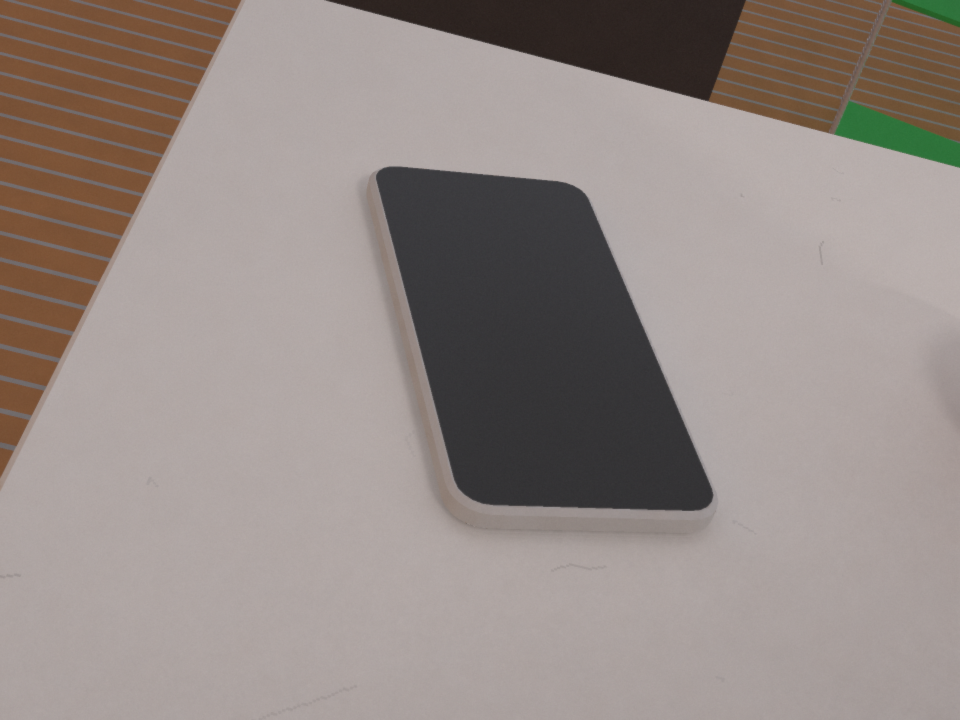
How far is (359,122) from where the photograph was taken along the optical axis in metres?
0.563

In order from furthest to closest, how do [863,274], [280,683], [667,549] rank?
[863,274]
[667,549]
[280,683]

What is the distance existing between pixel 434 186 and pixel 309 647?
198 mm

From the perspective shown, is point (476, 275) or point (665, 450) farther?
point (476, 275)

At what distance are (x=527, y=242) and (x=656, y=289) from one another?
0.152 feet

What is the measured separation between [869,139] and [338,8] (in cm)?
197.7

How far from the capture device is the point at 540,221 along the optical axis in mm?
526

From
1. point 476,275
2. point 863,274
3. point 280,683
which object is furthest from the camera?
point 863,274

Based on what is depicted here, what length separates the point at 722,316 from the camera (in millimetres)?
523

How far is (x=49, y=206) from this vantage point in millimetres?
1865

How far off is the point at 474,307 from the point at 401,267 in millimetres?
26

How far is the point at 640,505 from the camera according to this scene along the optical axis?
42.8 centimetres

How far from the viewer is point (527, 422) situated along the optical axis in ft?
1.457

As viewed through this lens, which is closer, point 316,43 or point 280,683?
point 280,683

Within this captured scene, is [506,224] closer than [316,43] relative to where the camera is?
Yes

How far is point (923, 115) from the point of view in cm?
261.0

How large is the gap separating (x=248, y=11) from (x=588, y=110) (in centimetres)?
13.4

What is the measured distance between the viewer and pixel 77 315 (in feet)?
5.666

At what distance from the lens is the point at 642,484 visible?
43.5 cm

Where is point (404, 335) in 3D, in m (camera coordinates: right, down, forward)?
(-0.022, -0.007, 0.468)

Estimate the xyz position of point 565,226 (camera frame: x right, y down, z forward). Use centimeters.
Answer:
(2.8, -4.4, 52.7)

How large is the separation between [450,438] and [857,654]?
0.120m

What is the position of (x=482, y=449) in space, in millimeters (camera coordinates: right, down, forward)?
(1, 24, 431)
